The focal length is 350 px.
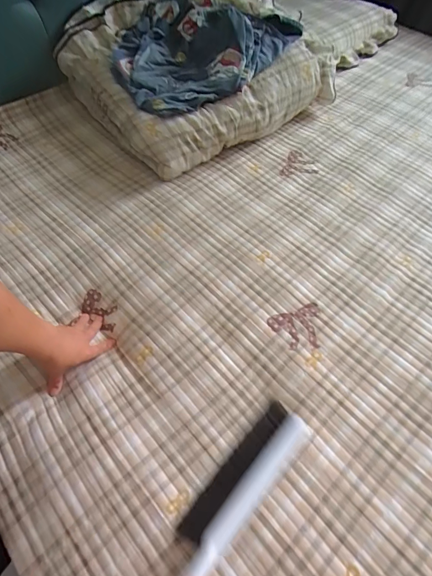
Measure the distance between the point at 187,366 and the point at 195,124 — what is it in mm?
540

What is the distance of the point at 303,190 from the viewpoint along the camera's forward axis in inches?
31.30

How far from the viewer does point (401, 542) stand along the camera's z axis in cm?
45.0

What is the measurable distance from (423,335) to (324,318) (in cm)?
16.7

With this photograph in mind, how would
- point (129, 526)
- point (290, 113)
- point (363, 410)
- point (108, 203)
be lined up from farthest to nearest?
point (290, 113) → point (108, 203) → point (363, 410) → point (129, 526)

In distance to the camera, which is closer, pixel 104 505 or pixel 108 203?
pixel 104 505

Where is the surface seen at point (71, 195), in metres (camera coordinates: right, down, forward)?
(-0.330, -0.210, 0.793)

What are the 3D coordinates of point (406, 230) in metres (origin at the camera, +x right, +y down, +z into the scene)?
(0.402, -0.121, 0.727)

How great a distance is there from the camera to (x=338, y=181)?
2.651 feet

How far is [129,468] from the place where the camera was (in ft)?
1.64

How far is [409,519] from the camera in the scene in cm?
46.3

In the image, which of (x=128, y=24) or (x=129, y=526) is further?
(x=128, y=24)

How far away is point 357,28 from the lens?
3.481 feet

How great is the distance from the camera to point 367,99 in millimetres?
980

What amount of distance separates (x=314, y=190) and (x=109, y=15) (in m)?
0.74

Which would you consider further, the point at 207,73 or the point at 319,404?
the point at 207,73

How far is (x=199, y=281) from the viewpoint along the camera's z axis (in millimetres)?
663

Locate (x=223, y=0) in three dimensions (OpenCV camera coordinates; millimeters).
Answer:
(21, -772, 918)

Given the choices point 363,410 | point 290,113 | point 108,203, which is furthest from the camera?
point 290,113

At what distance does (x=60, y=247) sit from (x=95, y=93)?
16.50 inches

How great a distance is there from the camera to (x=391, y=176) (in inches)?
31.74

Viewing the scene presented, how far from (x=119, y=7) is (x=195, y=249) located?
755 mm

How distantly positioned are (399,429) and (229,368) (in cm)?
26.9
